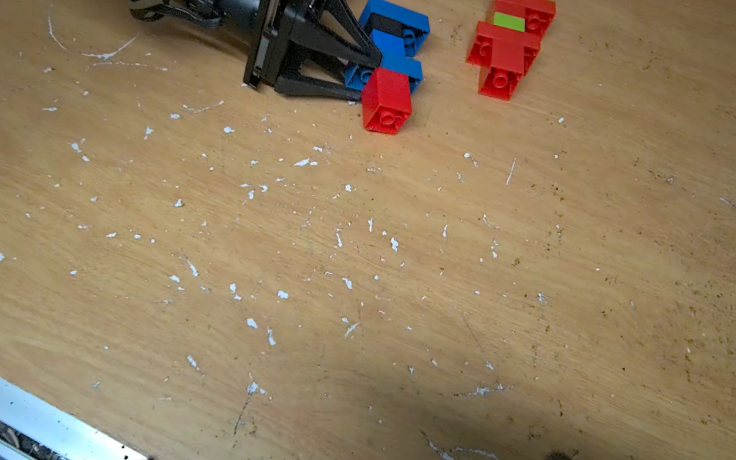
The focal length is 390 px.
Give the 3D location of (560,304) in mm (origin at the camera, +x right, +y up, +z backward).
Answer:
(149, -55, -318)

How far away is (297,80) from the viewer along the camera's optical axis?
1.183 feet

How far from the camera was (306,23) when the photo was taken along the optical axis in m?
0.322

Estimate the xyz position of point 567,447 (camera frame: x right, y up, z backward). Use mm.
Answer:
(134, -138, -269)

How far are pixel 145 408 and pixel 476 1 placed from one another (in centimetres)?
50.0

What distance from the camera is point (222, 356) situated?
0.262 metres

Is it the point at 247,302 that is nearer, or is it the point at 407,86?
the point at 247,302

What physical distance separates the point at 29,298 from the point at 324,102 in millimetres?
279

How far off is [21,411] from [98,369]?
0.054m

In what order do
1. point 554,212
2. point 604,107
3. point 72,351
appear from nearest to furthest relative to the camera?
point 72,351 < point 554,212 < point 604,107

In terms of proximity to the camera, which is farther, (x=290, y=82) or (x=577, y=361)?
(x=290, y=82)

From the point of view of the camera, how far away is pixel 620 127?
415mm

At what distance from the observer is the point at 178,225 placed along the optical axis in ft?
0.986

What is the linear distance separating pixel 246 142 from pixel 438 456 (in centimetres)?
27.4

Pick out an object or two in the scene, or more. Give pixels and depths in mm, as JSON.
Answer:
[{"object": "oblong blue brick", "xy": [398, 17], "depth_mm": 389}, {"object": "lime green brick", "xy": [507, 20], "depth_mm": 414}, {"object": "red brick", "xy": [387, 100], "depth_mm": 348}]

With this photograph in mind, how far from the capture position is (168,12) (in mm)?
348

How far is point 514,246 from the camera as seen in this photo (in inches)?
13.21

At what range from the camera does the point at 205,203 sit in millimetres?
312
